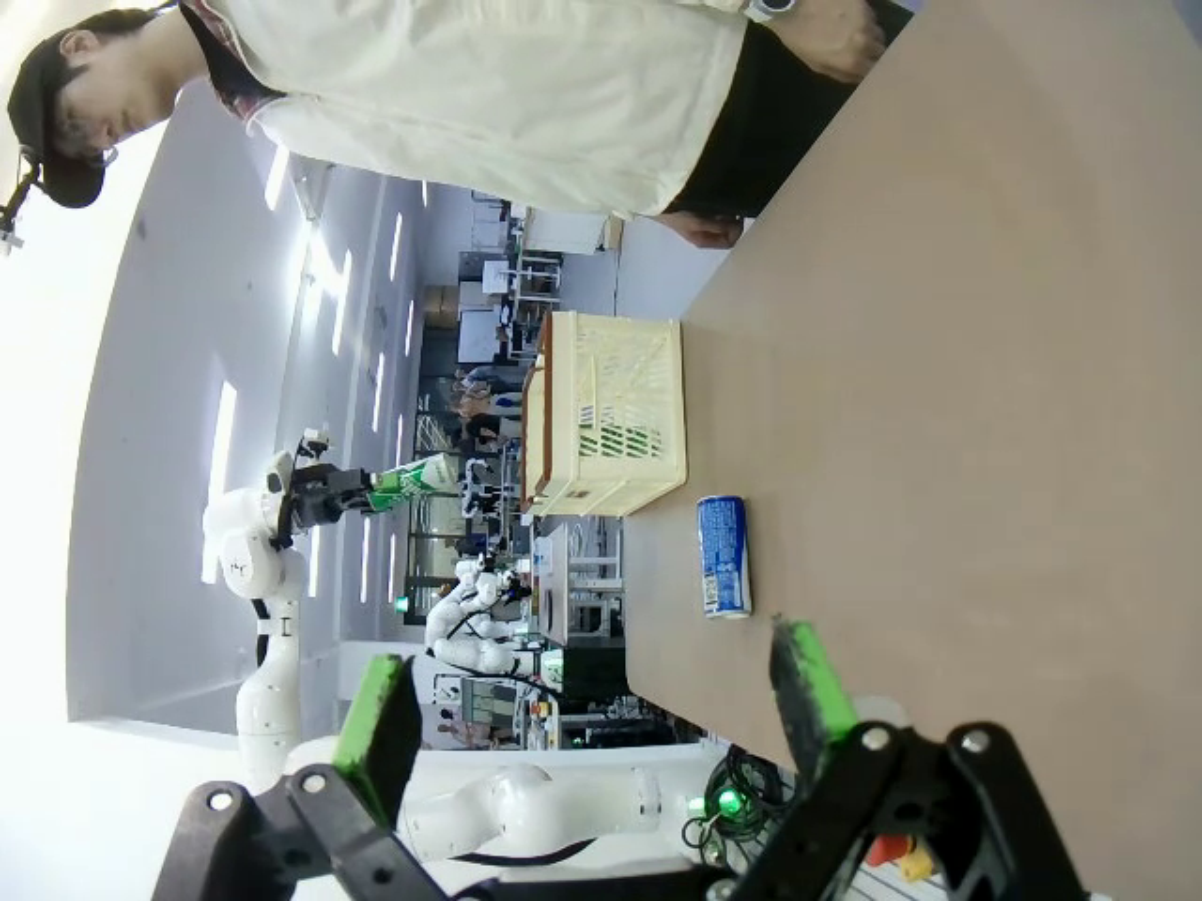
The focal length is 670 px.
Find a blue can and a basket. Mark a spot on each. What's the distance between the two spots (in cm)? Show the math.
Blue can: pixel (720, 515), depth ≈ 74.1 cm
Basket: pixel (603, 398), depth ≈ 95.1 cm
Gap in the image plane ≈ 19.7 cm
Depth gap = 95.1 − 74.1 = 21.0 cm
Straight-line distance = √(gap in the image plane² + depth gap²) = √(19.7² + 21.0²) = 28.8 cm
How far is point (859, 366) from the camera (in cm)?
53.5
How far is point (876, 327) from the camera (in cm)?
51.2
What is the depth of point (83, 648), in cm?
172.6
